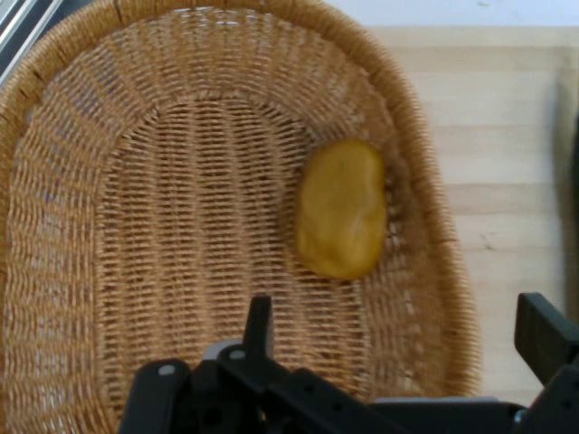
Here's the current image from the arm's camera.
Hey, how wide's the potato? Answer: Roughly 5.4 centimeters
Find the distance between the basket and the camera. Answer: Roughly 36.1 centimeters
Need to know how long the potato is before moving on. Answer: Roughly 8.8 centimeters
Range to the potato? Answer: Roughly 32.4 centimeters
